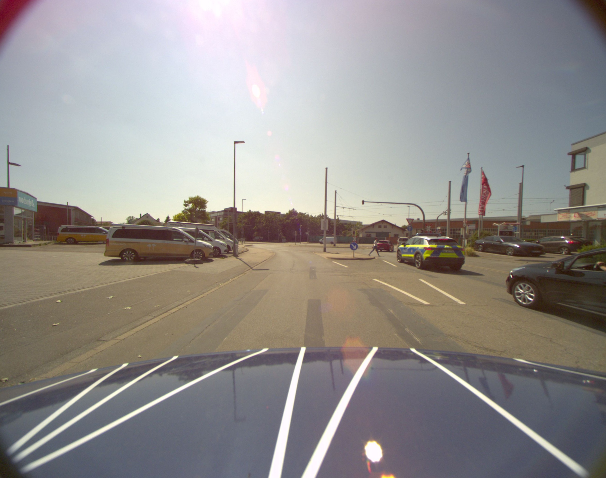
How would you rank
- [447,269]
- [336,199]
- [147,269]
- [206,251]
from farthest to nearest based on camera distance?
1. [336,199]
2. [206,251]
3. [447,269]
4. [147,269]

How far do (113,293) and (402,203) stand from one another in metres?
29.6

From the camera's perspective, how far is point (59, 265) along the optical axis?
9.72 meters

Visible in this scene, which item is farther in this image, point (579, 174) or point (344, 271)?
point (579, 174)

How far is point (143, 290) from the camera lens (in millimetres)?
6475

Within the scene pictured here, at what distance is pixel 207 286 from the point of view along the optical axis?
7.58 m

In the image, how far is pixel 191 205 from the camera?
6291 centimetres

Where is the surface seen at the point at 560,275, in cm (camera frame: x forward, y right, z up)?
(391, 472, -64)

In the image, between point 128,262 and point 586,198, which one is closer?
point 128,262

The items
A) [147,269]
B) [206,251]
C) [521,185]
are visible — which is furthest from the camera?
[521,185]

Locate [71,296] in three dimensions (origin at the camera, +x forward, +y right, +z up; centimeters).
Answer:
(556, -609, -143)

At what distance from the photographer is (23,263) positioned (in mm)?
10049

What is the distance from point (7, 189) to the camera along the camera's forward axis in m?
16.5

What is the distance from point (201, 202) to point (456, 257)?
65550 mm

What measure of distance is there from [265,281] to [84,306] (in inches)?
200

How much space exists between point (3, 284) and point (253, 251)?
18.3 m

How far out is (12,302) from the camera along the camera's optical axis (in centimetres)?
497

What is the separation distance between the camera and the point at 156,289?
22.0 ft

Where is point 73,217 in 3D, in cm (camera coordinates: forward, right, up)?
(4581, -4962, 505)

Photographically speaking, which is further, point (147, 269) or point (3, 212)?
point (3, 212)

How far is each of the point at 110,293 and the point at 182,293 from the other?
1.80 m

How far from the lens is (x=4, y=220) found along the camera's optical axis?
16547mm

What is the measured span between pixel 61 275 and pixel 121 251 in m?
3.07
